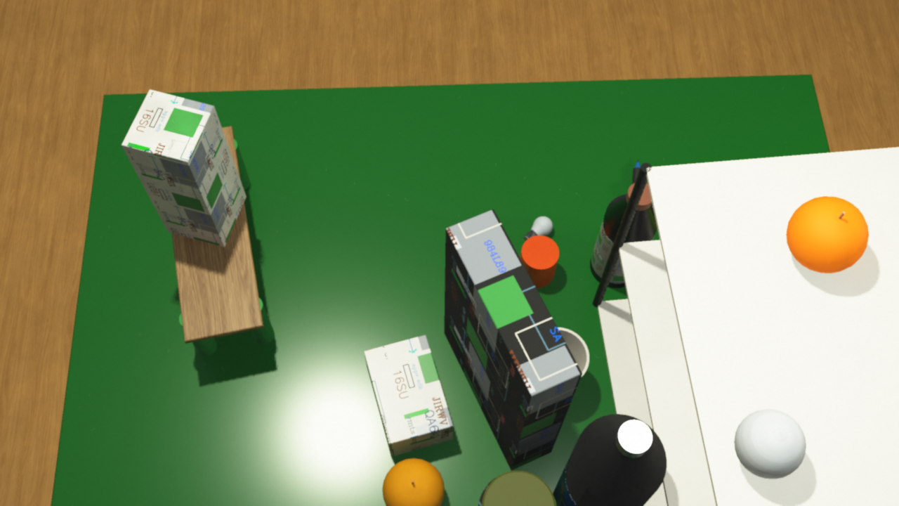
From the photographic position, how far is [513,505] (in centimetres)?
102.7

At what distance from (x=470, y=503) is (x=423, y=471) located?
0.09 meters

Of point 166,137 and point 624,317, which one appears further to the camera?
point 624,317

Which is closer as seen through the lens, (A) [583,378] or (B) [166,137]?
(B) [166,137]

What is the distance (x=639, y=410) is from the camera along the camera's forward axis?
1213 millimetres

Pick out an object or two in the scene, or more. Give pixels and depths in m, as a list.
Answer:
- box (506, 340): 0.949 m
- bulb (540, 228): 1.300 m

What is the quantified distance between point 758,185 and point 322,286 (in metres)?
0.57

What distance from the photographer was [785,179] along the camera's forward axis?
970mm

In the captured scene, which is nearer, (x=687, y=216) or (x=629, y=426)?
(x=629, y=426)

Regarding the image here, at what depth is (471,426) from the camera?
1208 mm

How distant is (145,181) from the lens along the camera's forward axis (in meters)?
1.10

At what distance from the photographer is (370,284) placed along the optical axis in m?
1.29

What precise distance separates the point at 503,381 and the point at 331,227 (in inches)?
15.77

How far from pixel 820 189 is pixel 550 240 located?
0.37 m

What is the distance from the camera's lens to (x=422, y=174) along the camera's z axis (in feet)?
4.46

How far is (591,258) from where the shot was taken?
50.65 inches

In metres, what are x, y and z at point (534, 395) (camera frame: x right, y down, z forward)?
(0.079, 0.131, 0.928)

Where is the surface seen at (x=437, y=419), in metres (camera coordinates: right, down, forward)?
(-0.014, 0.191, 1.151)
